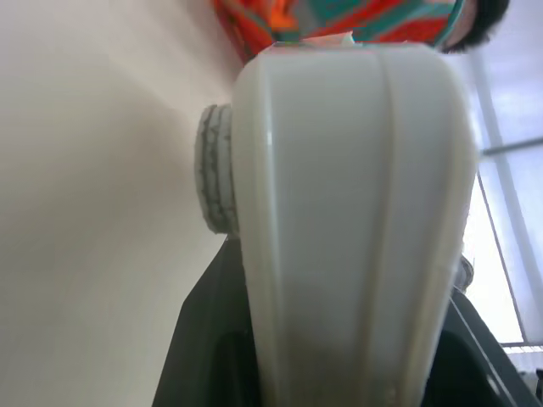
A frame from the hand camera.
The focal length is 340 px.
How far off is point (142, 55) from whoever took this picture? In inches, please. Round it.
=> About 6 in.
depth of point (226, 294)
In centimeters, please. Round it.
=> About 7 cm.
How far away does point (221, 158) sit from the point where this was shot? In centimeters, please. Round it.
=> About 6 cm.
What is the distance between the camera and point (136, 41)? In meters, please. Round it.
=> About 0.16 m.
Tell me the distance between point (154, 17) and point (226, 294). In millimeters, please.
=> About 167 mm.
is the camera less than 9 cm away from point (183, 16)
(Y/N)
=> N.
